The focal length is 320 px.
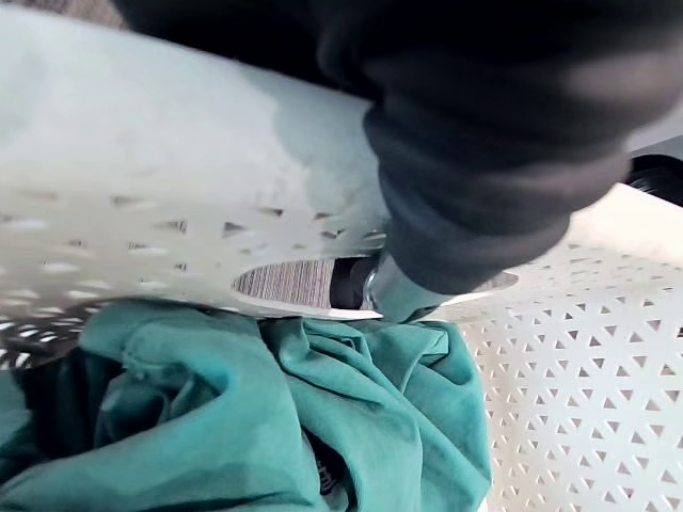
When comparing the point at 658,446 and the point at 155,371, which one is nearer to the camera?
the point at 155,371

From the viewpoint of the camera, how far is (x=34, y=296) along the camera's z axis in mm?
97

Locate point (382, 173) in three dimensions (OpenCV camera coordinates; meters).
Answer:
(0.006, -0.017, 0.060)

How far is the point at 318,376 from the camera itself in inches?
4.86

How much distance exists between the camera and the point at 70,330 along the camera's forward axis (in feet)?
0.43

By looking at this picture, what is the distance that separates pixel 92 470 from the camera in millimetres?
84

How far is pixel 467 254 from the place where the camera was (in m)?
0.07

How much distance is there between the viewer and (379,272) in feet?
0.32

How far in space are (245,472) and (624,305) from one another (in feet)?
0.70

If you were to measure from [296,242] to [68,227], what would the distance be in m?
0.05

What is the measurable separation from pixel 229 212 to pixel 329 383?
0.08 m

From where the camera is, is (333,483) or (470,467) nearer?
(333,483)

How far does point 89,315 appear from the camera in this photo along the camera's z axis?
0.386 feet

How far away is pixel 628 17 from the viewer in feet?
0.11

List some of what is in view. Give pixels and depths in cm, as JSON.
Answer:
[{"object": "teal cloth", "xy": [268, 417], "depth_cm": 9.4}]

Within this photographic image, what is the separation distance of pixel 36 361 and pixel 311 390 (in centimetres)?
11.8

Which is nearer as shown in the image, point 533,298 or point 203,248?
point 203,248

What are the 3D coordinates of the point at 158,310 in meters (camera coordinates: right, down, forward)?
(-0.063, 0.015, 0.107)
